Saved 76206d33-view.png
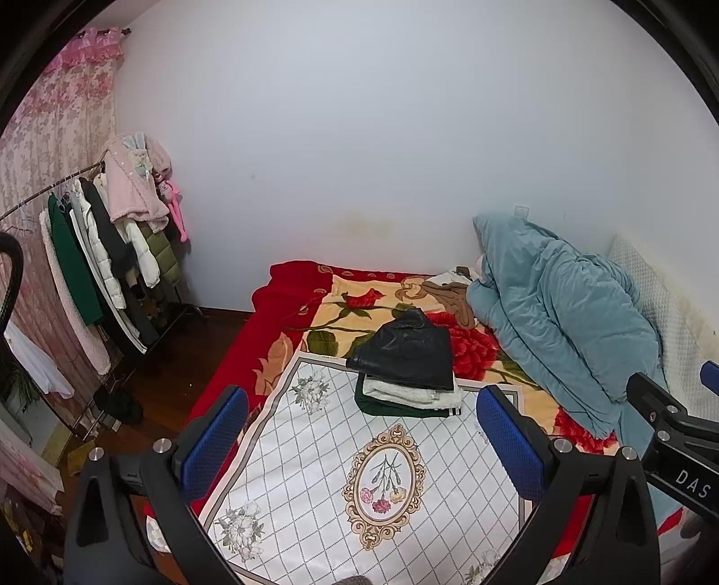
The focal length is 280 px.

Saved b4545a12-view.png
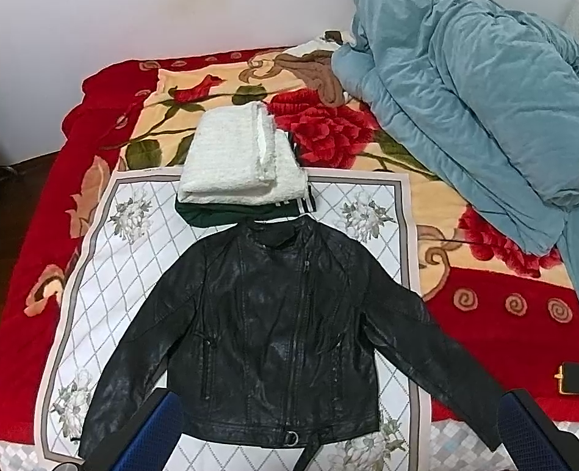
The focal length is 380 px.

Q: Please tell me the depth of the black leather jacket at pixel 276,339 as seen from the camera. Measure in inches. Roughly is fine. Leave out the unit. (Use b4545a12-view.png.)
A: 30
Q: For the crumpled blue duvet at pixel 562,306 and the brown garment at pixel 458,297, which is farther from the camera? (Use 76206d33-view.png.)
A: brown garment
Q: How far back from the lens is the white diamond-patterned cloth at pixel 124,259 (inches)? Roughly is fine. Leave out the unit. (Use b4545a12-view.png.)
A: 36
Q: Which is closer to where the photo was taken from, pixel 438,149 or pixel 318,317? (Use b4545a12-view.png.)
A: pixel 318,317
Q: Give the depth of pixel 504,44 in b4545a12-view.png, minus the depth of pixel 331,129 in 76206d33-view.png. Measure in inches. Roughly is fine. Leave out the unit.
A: -13
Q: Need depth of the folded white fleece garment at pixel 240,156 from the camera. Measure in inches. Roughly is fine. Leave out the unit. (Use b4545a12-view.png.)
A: 34
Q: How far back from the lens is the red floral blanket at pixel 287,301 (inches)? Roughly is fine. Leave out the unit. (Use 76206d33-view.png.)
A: 49
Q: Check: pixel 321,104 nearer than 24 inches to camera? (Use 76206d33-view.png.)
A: no
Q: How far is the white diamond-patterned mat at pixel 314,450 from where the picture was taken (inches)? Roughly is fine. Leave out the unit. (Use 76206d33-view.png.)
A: 27
